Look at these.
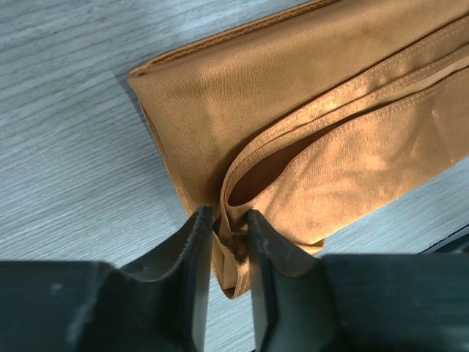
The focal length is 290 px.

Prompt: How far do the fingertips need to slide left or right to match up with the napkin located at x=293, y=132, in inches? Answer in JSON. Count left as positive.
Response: {"left_in": -1.4}

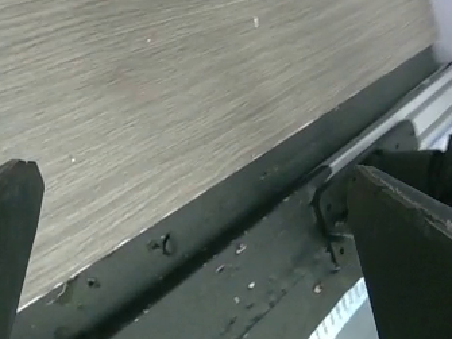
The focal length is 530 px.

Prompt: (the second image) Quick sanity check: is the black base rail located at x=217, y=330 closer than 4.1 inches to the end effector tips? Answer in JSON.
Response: {"estimate": false}

